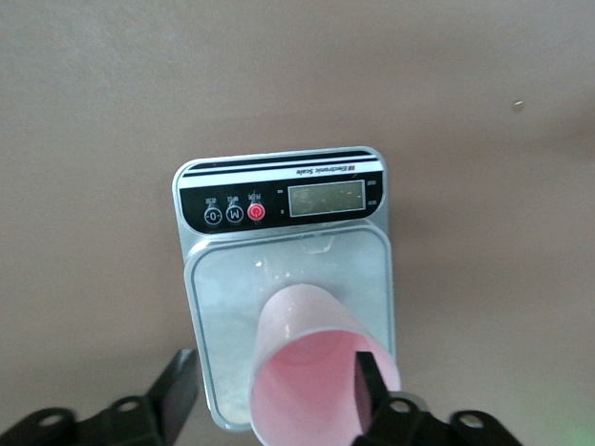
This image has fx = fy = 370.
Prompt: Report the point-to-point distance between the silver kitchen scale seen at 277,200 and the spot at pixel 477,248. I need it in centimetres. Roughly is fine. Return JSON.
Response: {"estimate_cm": 18}

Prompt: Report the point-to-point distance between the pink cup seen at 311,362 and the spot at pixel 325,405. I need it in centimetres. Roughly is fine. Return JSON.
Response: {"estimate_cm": 4}

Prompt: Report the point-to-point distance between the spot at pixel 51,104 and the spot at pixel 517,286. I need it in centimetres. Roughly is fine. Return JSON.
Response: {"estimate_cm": 40}

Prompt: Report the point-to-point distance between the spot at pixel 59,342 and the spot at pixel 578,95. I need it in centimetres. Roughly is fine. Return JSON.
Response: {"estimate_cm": 45}

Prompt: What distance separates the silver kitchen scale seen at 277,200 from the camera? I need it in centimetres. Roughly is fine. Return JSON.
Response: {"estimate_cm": 25}

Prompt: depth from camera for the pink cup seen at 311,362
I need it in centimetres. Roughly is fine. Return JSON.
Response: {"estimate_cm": 26}

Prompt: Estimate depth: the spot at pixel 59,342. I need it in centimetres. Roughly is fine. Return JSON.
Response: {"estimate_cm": 28}

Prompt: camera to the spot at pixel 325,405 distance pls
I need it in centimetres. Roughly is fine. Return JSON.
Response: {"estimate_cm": 22}

